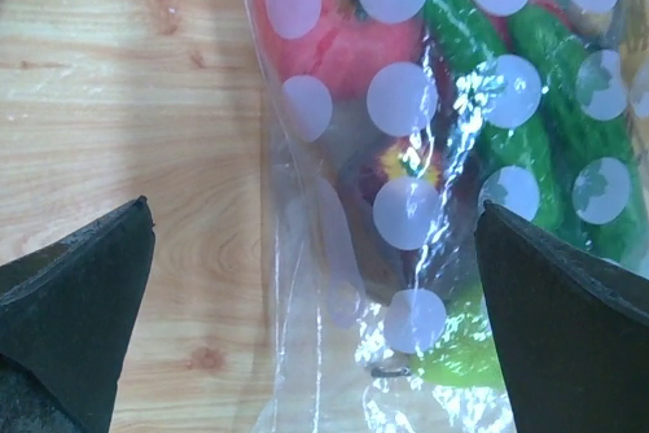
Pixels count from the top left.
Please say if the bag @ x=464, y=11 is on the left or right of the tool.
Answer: right
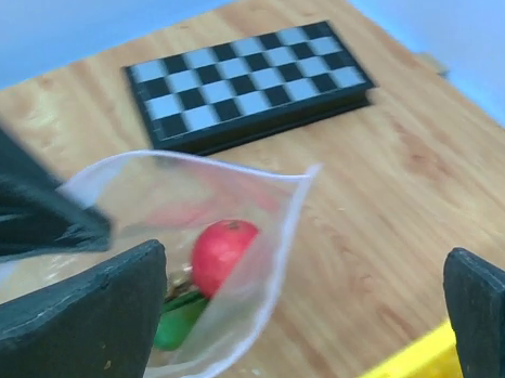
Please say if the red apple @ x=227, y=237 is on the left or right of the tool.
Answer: left
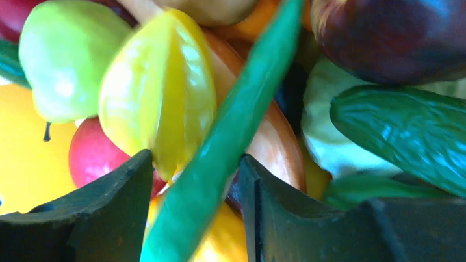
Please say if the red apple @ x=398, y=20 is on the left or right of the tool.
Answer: right
